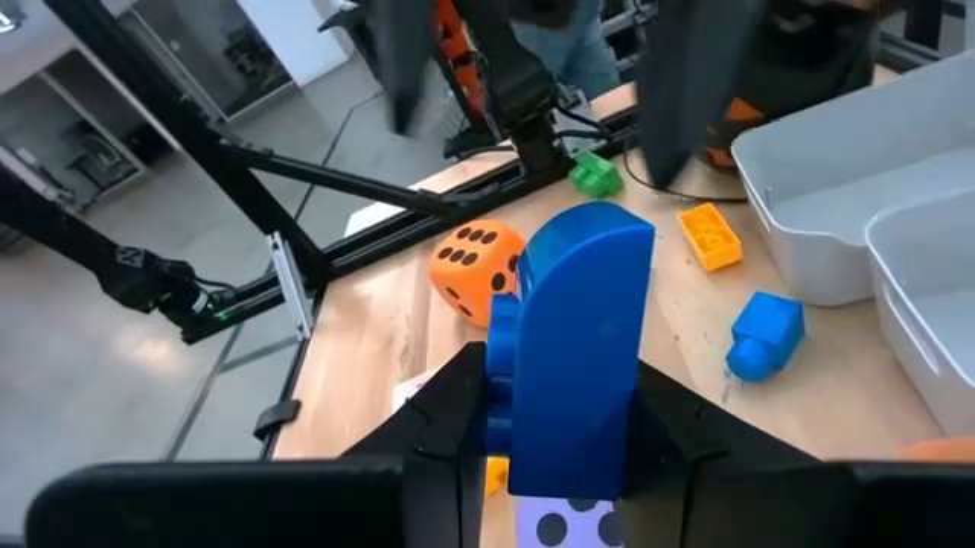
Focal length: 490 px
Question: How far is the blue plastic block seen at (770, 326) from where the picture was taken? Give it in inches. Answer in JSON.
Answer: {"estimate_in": 12.8}

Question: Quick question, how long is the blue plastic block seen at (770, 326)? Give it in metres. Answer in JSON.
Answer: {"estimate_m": 0.062}

